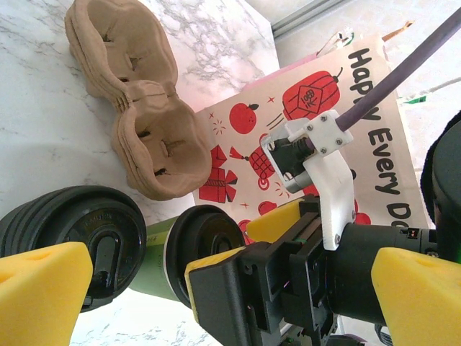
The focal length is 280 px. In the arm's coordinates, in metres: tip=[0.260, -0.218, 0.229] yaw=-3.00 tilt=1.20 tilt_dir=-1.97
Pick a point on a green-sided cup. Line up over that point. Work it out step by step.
Green-sided cup: at (154, 260)
Going straight down, the gripper lands at: (10, 274)
Offset right in the picture ≈ 0.072 m
Offset up in the picture ≈ 0.014 m
Picture right, in the arm's axes = (cos(yaw), sin(yaw)) = (cos(-3.00), sin(-3.00)) = (-0.990, -0.141)
Picture up, in the arm's axes = (-sin(yaw), cos(yaw)) = (0.141, -0.990)
Move = offset right · picture right + offset up · picture up = 0.072 · (-0.990, -0.141) + 0.014 · (0.141, -0.990) = (-0.069, -0.024) m
Target = tip + move = (0.260, -0.218) + (-0.069, -0.024) = (0.191, -0.242) m
Length of the move = √((-0.069)² + (-0.024)²) = 0.073 m
Lined up before moving (within 0.02 m)? 0.073 ≥ 0.02, so no
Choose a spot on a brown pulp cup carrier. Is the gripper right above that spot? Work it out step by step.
Brown pulp cup carrier: at (137, 108)
Going straight down, the gripper lands at: (10, 274)
Offset right in the picture ≈ 0.048 m
Offset up in the picture ≈ 0.158 m
Picture right, in the arm's axes = (cos(yaw), sin(yaw)) = (cos(-3.00), sin(-3.00)) = (-0.990, -0.141)
Picture up, in the arm's axes = (-sin(yaw), cos(yaw)) = (0.141, -0.990)
Move = offset right · picture right + offset up · picture up = 0.048 · (-0.990, -0.141) + 0.158 · (0.141, -0.990) = (-0.025, -0.163) m
Target = tip + move = (0.260, -0.218) + (-0.025, -0.163) = (0.235, -0.381) m
Length of the move = √((-0.025)² + (-0.163)²) = 0.165 m
Lined up (within 0.02 m)? 0.165 ≥ 0.02, so no
